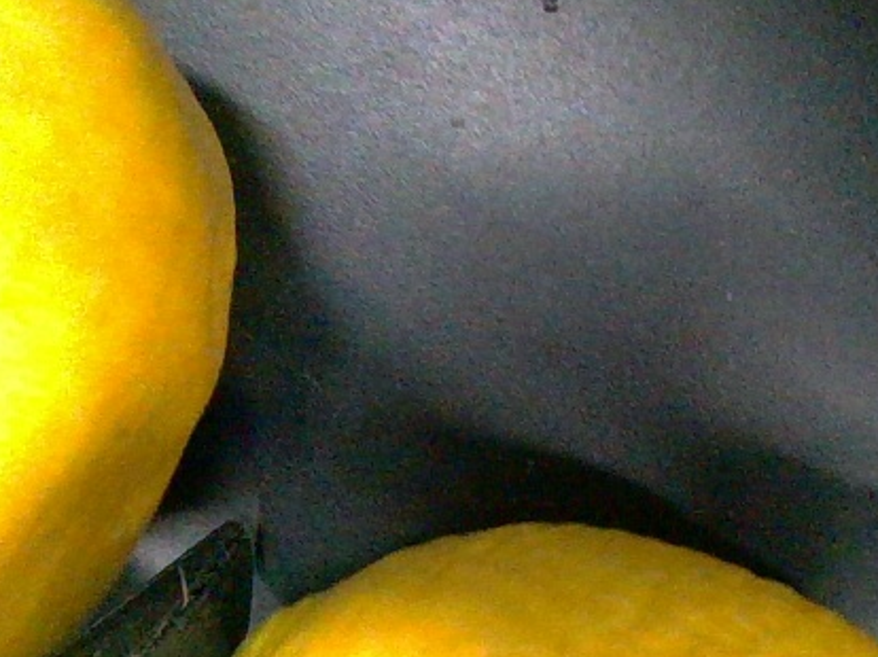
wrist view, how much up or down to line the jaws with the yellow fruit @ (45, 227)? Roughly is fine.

up: 0.05 metres

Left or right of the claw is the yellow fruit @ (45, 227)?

left

